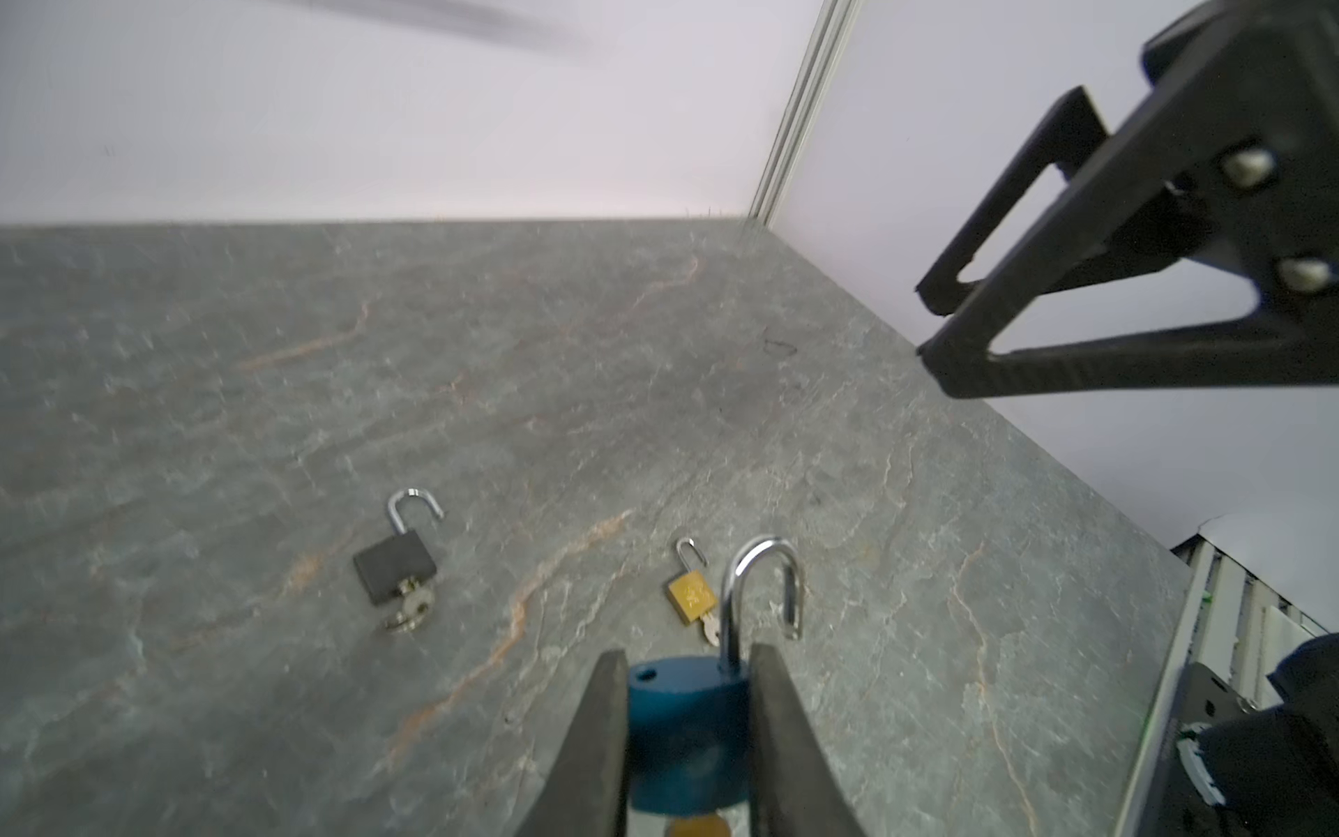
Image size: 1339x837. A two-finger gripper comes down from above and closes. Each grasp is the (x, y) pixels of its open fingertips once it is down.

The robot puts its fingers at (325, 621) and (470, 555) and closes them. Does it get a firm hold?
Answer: Yes

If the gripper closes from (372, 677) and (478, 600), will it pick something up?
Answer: No

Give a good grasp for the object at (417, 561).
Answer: [[346, 614], [452, 555]]

